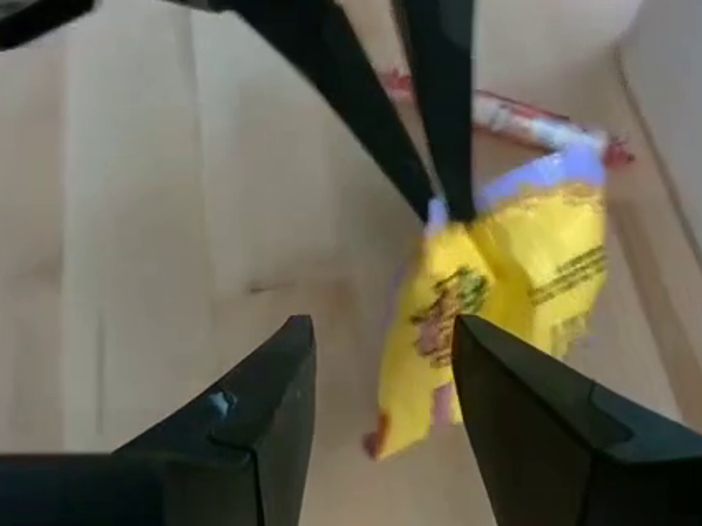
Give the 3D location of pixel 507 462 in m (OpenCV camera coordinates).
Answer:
(0.024, 0.030, 0.083)

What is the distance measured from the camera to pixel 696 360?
0.164 metres

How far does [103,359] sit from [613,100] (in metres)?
0.193

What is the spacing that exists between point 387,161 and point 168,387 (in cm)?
9.4

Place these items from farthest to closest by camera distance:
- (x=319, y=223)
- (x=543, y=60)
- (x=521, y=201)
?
(x=543, y=60) > (x=319, y=223) > (x=521, y=201)

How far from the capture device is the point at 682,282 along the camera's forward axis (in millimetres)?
172

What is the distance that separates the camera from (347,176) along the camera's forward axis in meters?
0.181

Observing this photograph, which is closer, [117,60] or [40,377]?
[40,377]

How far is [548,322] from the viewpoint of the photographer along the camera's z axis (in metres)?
0.126

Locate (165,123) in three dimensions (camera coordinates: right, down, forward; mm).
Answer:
(-65, -48, 185)

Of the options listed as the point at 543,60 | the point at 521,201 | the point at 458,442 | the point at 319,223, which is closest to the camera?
the point at 521,201

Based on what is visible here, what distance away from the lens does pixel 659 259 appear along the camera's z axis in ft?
0.573

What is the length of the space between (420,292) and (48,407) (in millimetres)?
113

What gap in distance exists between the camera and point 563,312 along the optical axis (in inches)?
5.00

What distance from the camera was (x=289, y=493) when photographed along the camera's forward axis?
3.09 inches

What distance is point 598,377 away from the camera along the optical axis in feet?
0.530

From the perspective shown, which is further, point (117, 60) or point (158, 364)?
point (117, 60)

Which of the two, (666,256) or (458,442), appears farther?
(666,256)

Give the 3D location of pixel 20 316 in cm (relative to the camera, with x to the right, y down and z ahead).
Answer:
(-10.0, 1.6, 16.2)

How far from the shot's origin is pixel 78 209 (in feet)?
0.570

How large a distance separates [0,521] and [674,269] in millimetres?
189

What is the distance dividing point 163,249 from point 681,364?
163 millimetres

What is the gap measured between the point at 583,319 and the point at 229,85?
0.140 meters
